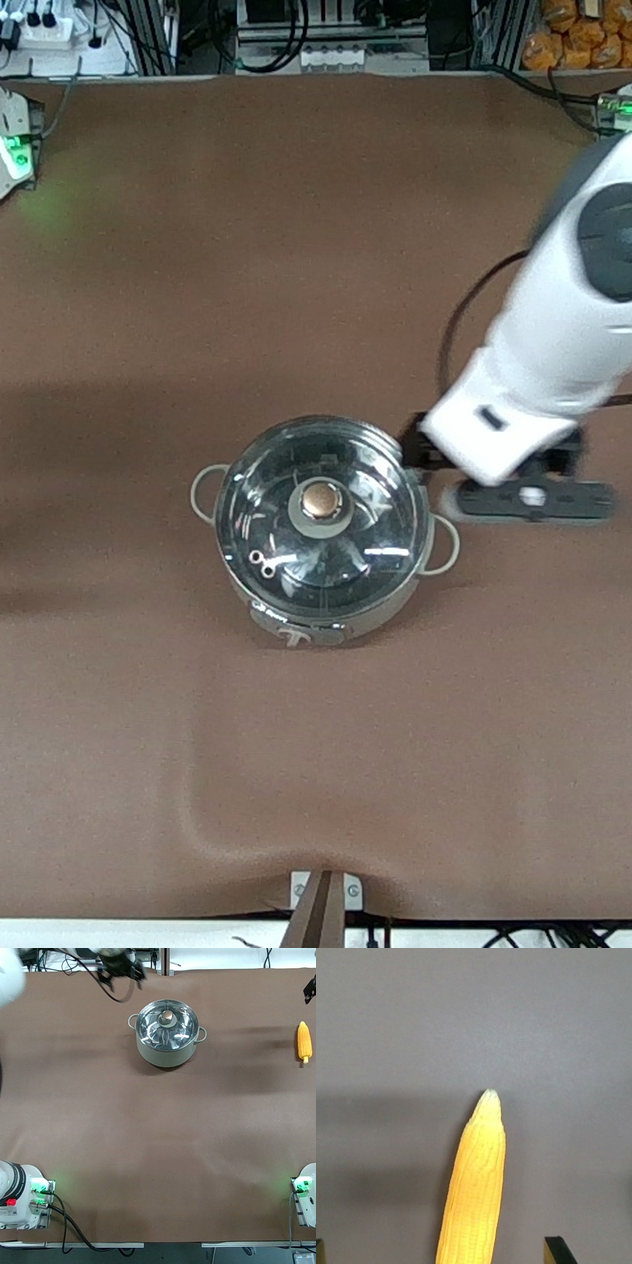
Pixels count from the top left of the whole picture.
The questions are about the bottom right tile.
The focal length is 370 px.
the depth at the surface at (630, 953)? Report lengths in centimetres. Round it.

33 centimetres, roughly.

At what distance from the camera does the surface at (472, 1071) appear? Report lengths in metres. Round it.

Around 0.33 metres.

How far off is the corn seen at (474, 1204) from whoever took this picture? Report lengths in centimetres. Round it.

About 30 centimetres.

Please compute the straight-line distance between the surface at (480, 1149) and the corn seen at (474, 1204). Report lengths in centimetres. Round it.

Close to 4 centimetres.

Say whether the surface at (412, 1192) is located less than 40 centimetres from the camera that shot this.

Yes.

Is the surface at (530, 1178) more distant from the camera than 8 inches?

Yes.

